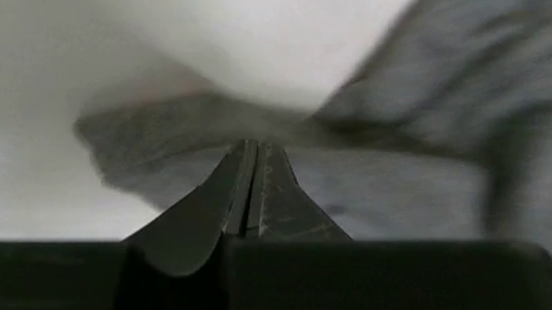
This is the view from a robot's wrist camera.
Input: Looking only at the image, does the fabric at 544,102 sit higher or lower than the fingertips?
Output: higher
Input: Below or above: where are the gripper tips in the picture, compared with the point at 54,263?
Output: above
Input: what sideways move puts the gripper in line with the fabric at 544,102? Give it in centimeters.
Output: 9.2 cm to the right
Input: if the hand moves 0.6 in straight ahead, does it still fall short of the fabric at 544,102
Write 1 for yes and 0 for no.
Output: 1
